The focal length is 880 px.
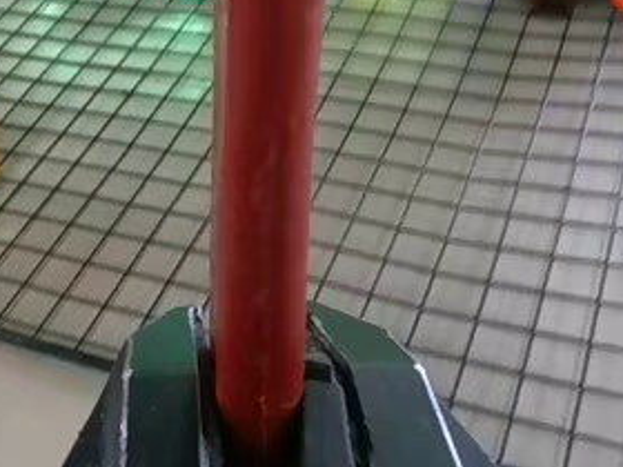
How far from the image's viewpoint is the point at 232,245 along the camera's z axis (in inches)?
2.62

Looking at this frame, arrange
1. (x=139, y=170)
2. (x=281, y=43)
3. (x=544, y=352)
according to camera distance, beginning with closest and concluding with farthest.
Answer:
(x=281, y=43) → (x=544, y=352) → (x=139, y=170)

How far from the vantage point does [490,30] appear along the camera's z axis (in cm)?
29.9

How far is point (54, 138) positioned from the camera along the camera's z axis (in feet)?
0.90

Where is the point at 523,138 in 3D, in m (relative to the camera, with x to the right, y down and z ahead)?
(0.058, -0.026, 0.261)

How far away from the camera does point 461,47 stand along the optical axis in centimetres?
29.3

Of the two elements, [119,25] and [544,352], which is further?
[119,25]

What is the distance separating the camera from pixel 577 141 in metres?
0.26

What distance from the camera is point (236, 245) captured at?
6.6 centimetres

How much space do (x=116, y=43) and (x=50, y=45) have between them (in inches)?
1.01

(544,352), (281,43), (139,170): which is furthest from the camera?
(139,170)

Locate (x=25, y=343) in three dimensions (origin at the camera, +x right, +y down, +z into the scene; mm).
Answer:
(-73, 29, 218)

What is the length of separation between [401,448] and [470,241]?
0.556ft

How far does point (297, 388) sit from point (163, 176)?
0.631 ft

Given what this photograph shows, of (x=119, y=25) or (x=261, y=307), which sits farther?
(x=119, y=25)

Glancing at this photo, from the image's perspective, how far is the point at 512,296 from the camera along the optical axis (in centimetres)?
22.2

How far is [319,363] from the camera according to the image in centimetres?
7.9

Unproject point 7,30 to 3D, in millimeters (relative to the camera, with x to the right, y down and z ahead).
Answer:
(-116, -78, 323)

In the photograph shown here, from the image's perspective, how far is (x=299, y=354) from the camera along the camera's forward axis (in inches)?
2.80

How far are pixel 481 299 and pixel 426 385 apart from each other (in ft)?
0.49

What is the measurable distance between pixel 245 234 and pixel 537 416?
14.8cm

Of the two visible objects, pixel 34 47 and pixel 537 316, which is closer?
pixel 537 316
